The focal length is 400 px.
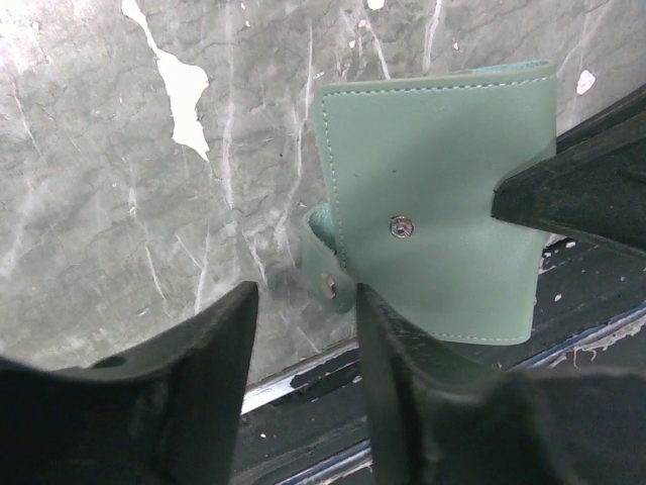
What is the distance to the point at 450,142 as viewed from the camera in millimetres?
120

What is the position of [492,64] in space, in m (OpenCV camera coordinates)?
(0.073, -0.077, 0.167)

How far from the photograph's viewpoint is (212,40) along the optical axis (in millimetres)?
141

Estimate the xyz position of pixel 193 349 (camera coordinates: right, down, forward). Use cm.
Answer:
(-2.7, 2.2, 8.3)

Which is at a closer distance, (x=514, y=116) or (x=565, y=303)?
(x=514, y=116)

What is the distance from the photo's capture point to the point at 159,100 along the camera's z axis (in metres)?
0.142

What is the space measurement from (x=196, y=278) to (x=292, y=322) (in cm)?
4.7

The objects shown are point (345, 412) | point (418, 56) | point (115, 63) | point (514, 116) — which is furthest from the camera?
point (345, 412)

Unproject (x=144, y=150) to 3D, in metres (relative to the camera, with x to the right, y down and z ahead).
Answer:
(-0.066, -0.035, 0.146)

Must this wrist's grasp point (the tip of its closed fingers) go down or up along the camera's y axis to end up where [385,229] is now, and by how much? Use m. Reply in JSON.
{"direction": "up", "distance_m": 0.024}

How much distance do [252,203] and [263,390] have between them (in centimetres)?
9.0

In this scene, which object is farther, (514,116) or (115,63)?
(115,63)

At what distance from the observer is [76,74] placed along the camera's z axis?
0.134 m

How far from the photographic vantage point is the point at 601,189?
11.0 centimetres

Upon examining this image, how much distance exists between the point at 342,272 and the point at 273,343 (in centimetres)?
5.5

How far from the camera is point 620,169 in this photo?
4.14 inches

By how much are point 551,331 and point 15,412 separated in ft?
0.797

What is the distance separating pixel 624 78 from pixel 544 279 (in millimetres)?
102

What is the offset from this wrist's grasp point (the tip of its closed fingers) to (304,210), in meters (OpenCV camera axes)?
(-0.009, -0.033, 0.018)

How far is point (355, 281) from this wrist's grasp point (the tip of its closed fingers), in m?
0.014

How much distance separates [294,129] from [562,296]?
0.170 m

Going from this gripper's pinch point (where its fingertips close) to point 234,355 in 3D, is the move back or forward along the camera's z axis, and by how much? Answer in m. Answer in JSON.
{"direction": "back", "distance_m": 0.037}

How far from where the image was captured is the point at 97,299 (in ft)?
0.518

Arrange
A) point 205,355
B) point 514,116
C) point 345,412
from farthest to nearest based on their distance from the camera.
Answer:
1. point 345,412
2. point 514,116
3. point 205,355

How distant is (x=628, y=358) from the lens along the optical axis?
0.235 metres

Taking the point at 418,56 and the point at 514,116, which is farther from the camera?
the point at 418,56

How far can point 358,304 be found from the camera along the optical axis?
0.487ft
